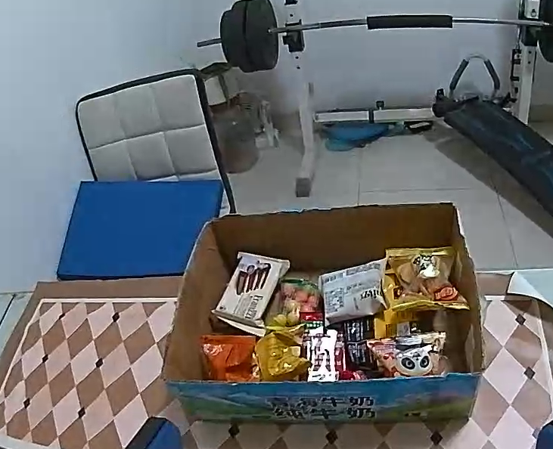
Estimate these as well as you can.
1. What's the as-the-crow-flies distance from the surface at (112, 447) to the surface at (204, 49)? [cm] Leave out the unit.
197.1
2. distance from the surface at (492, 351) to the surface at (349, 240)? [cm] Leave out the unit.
24.4
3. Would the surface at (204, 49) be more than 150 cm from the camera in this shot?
yes
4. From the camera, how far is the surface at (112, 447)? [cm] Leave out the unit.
53.8
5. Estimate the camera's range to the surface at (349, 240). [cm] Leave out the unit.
63.5
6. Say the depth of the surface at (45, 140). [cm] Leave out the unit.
113.6
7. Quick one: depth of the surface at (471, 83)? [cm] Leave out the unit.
208.3
